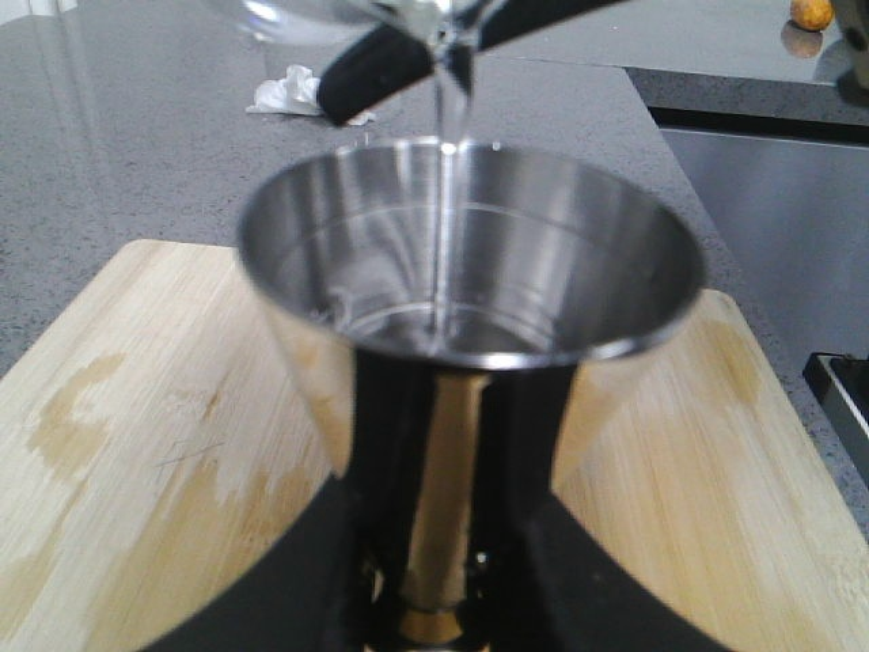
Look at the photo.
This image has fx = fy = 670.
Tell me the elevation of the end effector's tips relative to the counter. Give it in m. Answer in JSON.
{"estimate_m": 0.087}
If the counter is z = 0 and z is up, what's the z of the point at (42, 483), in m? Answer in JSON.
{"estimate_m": 0.020}
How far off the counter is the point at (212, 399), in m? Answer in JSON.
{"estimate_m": 0.019}
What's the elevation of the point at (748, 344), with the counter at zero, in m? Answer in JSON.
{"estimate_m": 0.019}
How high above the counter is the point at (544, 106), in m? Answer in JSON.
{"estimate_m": 0.000}
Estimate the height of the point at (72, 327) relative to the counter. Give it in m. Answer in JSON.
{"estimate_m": 0.019}
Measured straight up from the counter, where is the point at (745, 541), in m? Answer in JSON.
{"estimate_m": 0.020}
